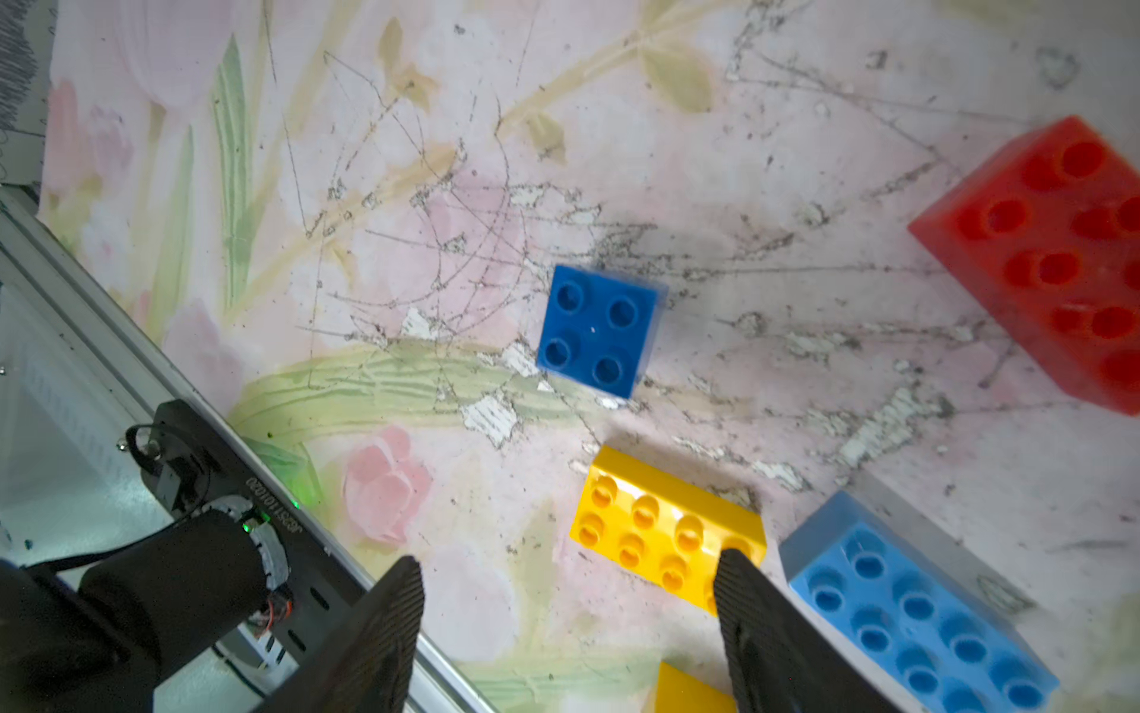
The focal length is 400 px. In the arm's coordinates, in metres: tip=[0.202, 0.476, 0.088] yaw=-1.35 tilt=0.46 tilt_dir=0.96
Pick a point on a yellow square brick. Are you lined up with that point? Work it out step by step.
Yellow square brick: pixel (647, 518)
Spot straight below the gripper: (613, 479)
Error right in the picture ≈ 0.013 m
Error up in the picture ≈ -0.012 m
Picture right, in the arm's axes = (cos(yaw), sin(yaw)) = (cos(-1.35), sin(-1.35)) = (0.219, -0.976)
Picture up, in the arm's axes = (-sin(yaw), cos(yaw)) = (0.976, 0.219)
Move = error right * picture right + error up * picture up = 0.013 * (0.219, -0.976) + (-0.012) * (0.976, 0.219) = (-0.009, -0.015) m
Target = tip + move = (0.202, 0.476) + (-0.009, -0.015) = (0.193, 0.461) m
Length of the move = sqrt((-0.009)^2 + (-0.015)^2) = 0.017 m
Lined up (within 0.02 m)? 0.017 < 0.02, so yes
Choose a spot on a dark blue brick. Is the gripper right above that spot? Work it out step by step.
Dark blue brick: pixel (603, 313)
Spot straight below the gripper: (613, 479)
Error right in the picture ≈ 0.001 m
Error up in the picture ≈ 0.057 m
Picture right, in the arm's axes = (cos(yaw), sin(yaw)) = (cos(-1.35), sin(-1.35)) = (0.219, -0.976)
Picture up, in the arm's axes = (-sin(yaw), cos(yaw)) = (0.976, 0.219)
Move = error right * picture right + error up * picture up = 0.001 * (0.219, -0.976) + 0.057 * (0.976, 0.219) = (0.056, 0.012) m
Target = tip + move = (0.202, 0.476) + (0.056, 0.012) = (0.258, 0.488) m
Length of the move = sqrt(0.056^2 + 0.012^2) = 0.057 m
Lined up (within 0.02 m)? 0.057 >= 0.02, so no
